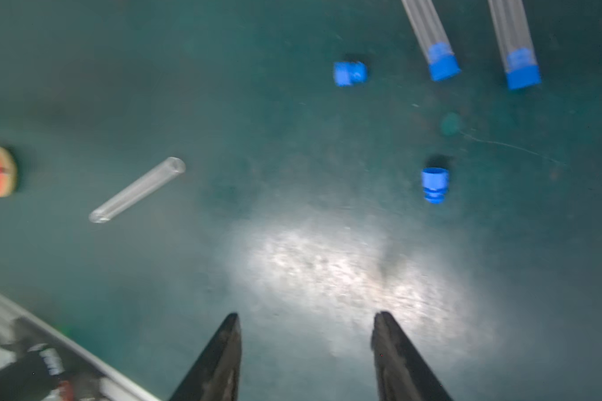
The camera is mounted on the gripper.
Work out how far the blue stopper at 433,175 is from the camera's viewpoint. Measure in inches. 7.7 inches
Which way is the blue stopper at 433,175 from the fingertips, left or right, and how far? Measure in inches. right: 3.3 inches
